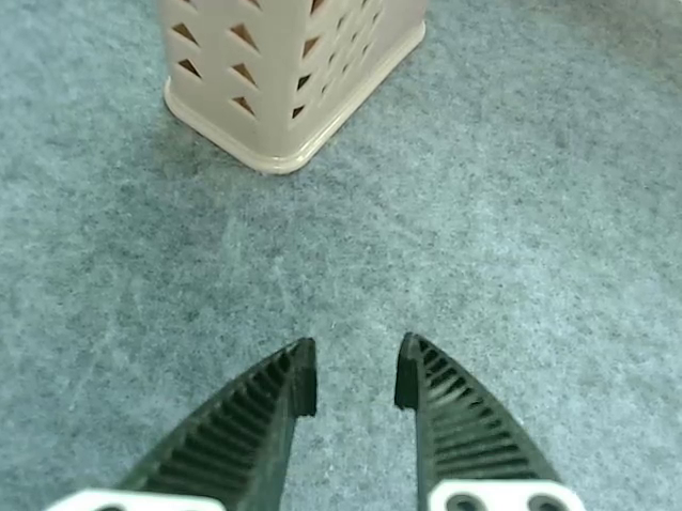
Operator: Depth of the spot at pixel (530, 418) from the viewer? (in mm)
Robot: 181 millimetres
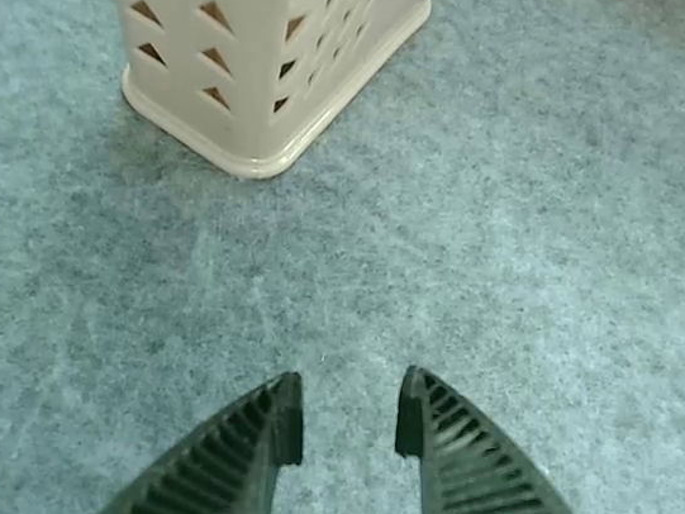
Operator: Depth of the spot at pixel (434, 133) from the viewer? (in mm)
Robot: 237 millimetres
